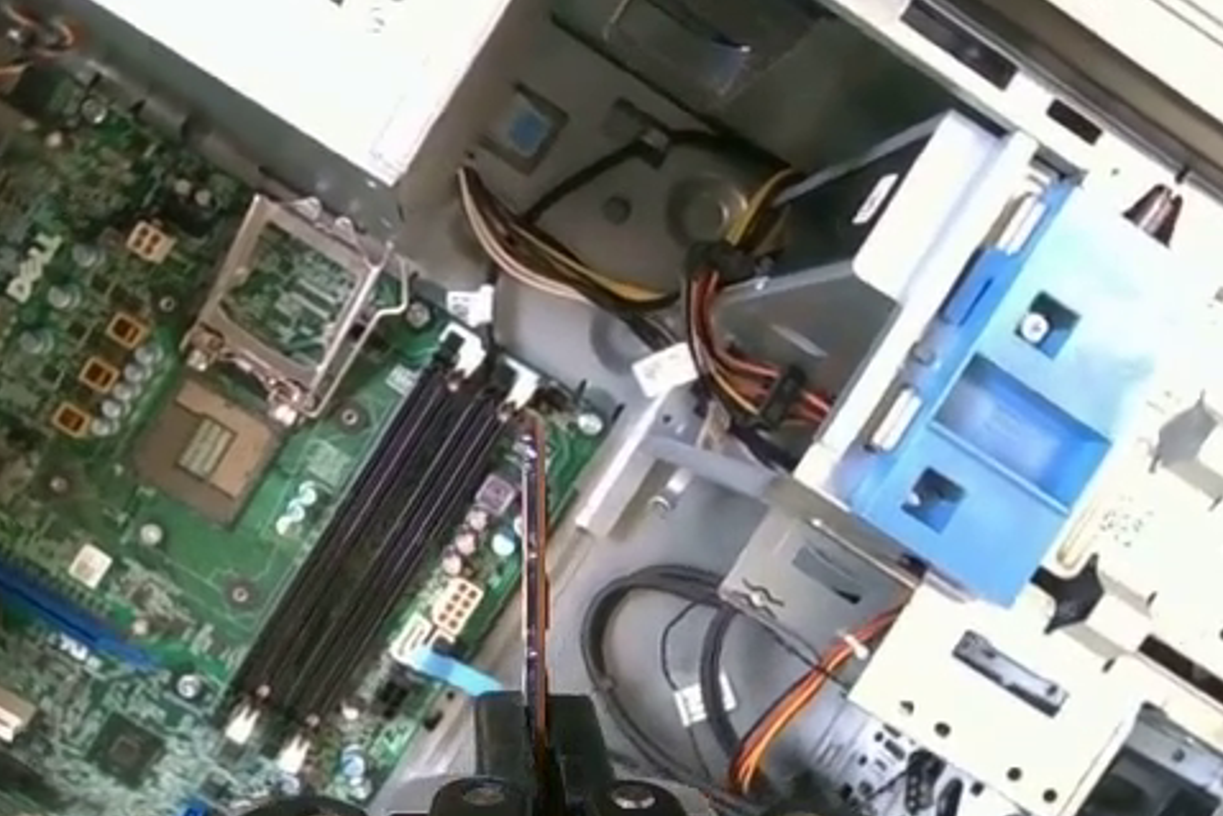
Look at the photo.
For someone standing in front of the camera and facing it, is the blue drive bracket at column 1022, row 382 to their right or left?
left
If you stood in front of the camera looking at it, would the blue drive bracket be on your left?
yes
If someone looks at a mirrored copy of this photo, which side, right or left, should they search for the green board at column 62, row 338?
right
